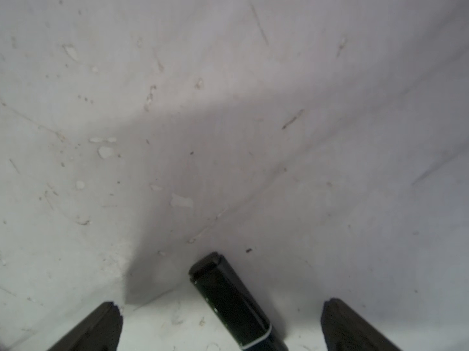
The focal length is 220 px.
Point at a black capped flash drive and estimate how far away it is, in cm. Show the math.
Position in the image: (238, 310)
Edge pixels: (223, 324), (255, 300)
Span in pixels = sqrt((255 - 223)^2 + (324 - 300)^2) = 40 px
Actual span ≈ 1.7 cm
Distance = focal length * actual span / span in pixels = 220 * 1.7 / 40 = 9.3 cm
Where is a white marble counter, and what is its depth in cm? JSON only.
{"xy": [47, 133], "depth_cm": 8.9}
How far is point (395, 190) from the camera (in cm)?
8.6
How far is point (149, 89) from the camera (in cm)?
8.3
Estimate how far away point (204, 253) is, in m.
0.097
